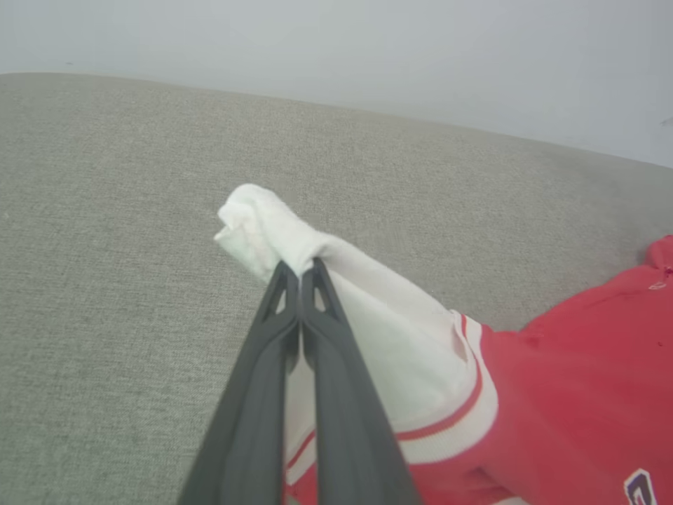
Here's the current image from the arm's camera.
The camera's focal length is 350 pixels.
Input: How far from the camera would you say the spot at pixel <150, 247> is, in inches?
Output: about 8.7 in
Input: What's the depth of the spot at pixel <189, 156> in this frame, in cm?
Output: about 29.2 cm
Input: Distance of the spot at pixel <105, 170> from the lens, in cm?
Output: about 26.1 cm
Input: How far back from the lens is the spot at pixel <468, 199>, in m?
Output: about 0.326 m
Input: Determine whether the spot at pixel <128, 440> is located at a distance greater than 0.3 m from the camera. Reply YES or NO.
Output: NO
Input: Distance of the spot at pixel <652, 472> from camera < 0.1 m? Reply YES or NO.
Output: NO
